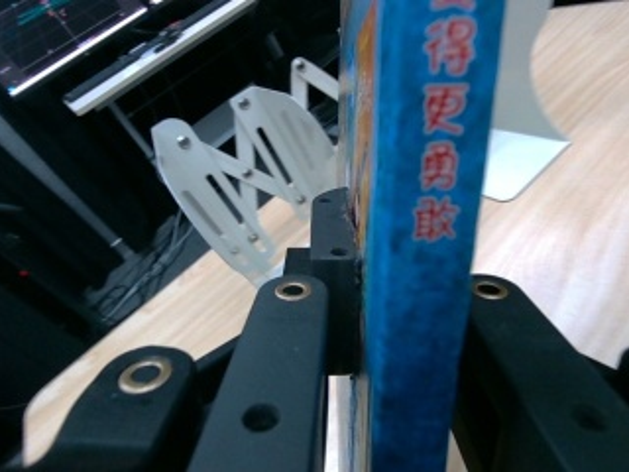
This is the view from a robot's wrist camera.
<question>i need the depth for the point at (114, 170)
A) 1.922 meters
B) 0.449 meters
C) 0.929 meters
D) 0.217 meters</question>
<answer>A</answer>
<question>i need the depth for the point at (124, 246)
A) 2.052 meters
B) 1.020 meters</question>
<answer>A</answer>
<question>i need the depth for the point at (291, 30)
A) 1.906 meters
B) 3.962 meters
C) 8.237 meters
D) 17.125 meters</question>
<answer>A</answer>
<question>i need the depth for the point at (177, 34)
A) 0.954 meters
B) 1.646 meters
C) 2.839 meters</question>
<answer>B</answer>
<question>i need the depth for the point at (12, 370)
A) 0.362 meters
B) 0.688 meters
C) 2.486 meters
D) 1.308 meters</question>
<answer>D</answer>
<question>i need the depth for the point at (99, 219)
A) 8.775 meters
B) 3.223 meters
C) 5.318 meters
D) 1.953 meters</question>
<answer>D</answer>
